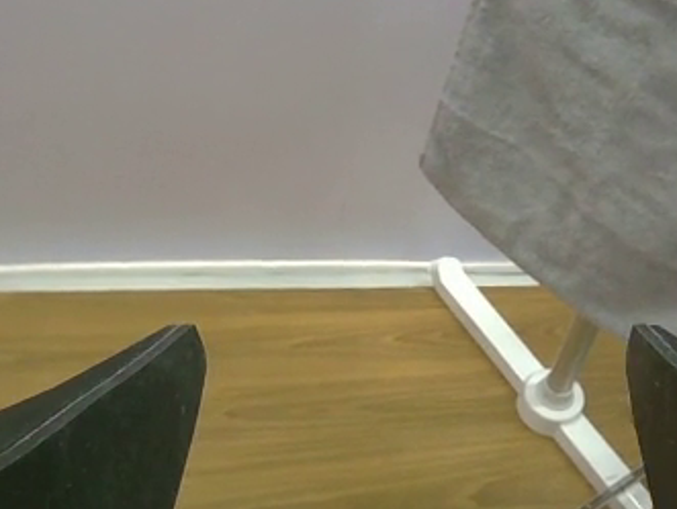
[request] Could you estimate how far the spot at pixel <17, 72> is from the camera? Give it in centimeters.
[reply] 66 centimeters
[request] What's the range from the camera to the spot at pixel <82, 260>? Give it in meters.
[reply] 0.80 meters
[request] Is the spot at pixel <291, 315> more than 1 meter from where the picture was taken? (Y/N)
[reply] N
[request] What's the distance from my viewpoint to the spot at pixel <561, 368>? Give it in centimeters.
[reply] 69 centimeters
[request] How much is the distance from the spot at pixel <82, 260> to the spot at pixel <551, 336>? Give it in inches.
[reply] 18 inches
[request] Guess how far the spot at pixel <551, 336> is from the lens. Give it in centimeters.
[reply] 80 centimeters
